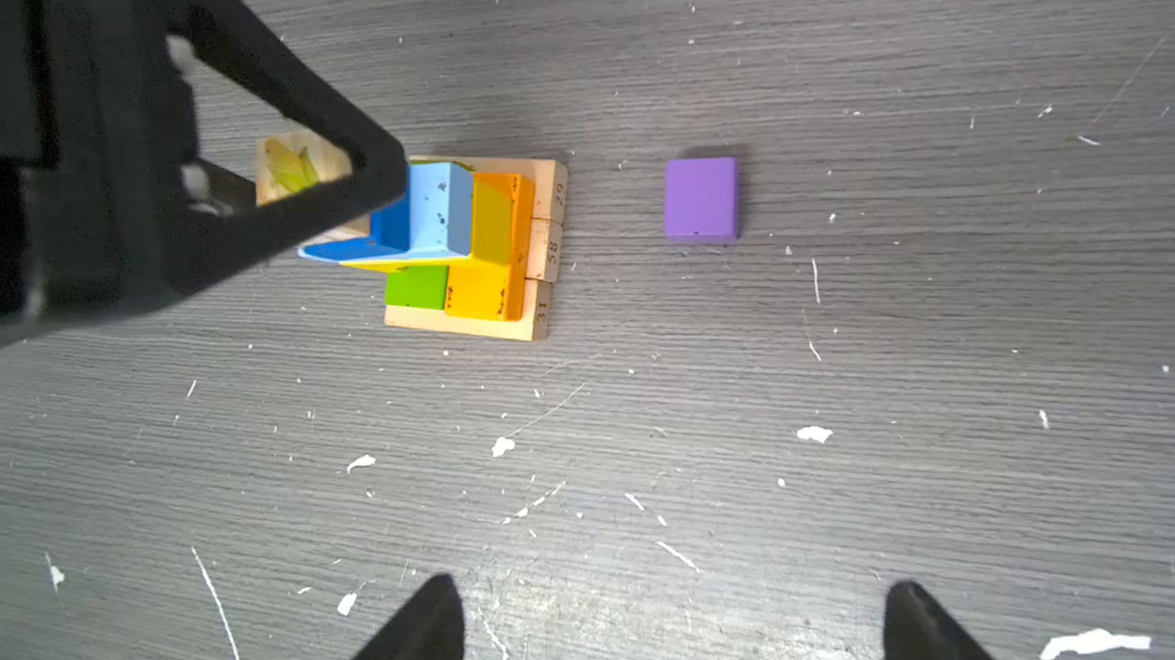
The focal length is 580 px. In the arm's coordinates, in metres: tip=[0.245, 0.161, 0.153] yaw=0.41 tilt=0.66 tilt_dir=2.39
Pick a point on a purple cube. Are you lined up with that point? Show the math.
Purple cube: pixel (701, 198)
Spot straight below the gripper: (773, 460)
Offset right in the image ≈ -0.025 m
Offset up in the image ≈ 0.099 m
Image right, in the arm's axes = (cos(yaw), sin(yaw)) = (cos(0.41), sin(0.41)) = (0.917, 0.399)
Image up, in the arm's axes = (-sin(yaw), cos(yaw)) = (-0.399, 0.917)
Move = offset right × image right + offset up × image up = -0.025 × (0.917, 0.399) + 0.099 × (-0.399, 0.917) = (-0.062, 0.081) m
Target = tip + move = (0.245, 0.161) + (-0.062, 0.081) = (0.183, 0.242) m
Length of the move = √((-0.062)² + 0.081²) = 0.102 m
Lined up (within 0.02 m)? 0.102 ≥ 0.02, so no
